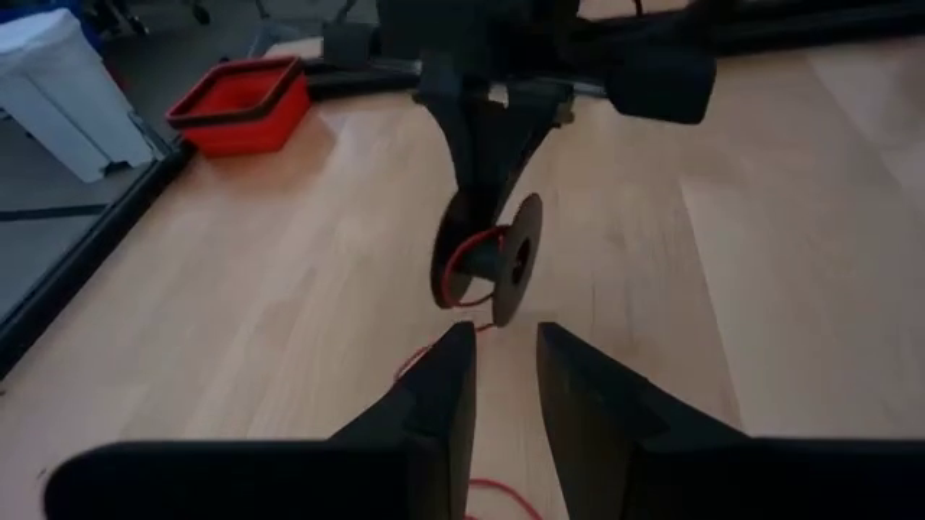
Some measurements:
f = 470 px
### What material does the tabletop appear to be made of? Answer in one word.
Wood

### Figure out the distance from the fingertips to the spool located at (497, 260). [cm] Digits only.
11.6

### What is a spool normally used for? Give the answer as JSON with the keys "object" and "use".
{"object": "spool", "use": "holding wound-up thread, string or wire"}

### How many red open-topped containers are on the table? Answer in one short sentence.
There is one red open-topped container on the table.

